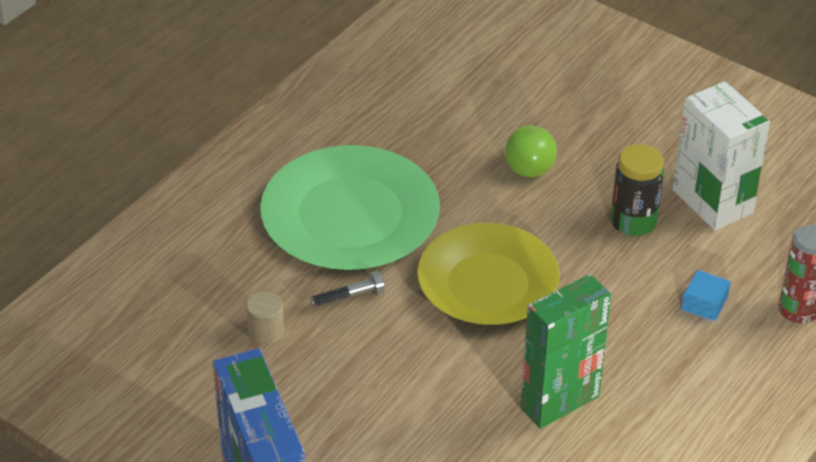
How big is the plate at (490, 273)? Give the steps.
Real size: about 18.4 cm
Edge pixels: (418, 273), (559, 273)
Apparent size = 559 - 418 = 141 px
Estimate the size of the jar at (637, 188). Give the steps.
Real size: about 12.6 cm
Edge pixels: (632, 235), (642, 144)
Apparent size = sqrt((642 - 632)^2 + (235 - 144)^2) = 92 px
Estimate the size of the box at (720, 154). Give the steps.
Real size: about 19.1 cm
Edge pixels: (711, 226), (730, 87)
Apparent size = sqrt((730 - 711)^2 + (226 - 87)^2) = 140 px
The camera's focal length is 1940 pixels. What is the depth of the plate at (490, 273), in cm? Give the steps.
Depth = focal length * real size / apparent size = 1940 * 18.4 / 141 = 253.2 cm
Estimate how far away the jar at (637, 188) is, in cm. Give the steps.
Depth = focal length * real size / apparent size = 1940 * 12.6 / 92 = 265.7 cm
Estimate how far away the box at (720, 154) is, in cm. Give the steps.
Depth = focal length * real size / apparent size = 1940 * 19.1 / 140 = 264.7 cm
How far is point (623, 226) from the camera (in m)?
2.591
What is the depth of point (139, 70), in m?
3.923
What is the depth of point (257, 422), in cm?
212.2
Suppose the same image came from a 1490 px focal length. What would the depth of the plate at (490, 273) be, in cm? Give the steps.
Depth = focal length * real size / apparent size = 1490 * 18.4 / 141 = 194.4 cm
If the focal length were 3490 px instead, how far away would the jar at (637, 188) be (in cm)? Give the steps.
Depth = focal length * real size / apparent size = 3490 * 12.6 / 92 = 478.0 cm
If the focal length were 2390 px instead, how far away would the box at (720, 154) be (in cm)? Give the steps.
Depth = focal length * real size / apparent size = 2390 * 19.1 / 140 = 326.1 cm
